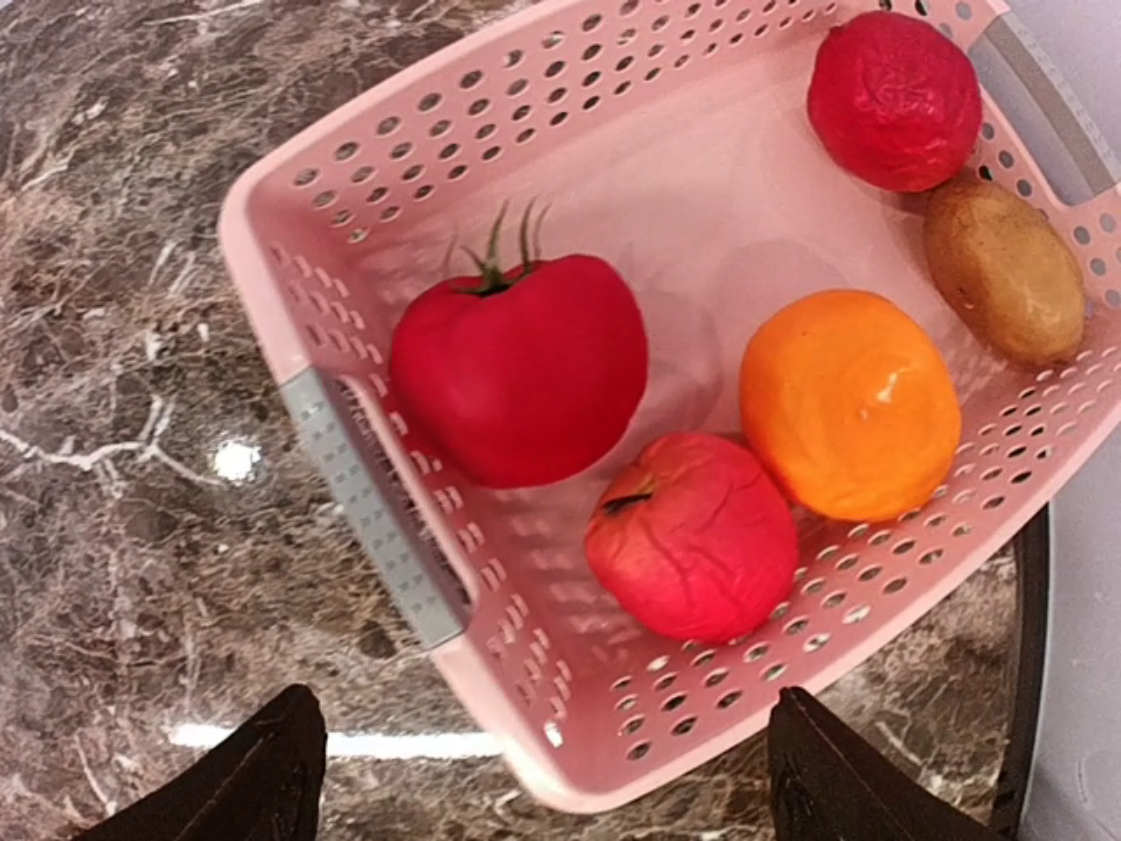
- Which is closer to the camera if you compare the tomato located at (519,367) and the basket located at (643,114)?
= tomato
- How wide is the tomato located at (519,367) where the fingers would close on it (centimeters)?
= 7.2
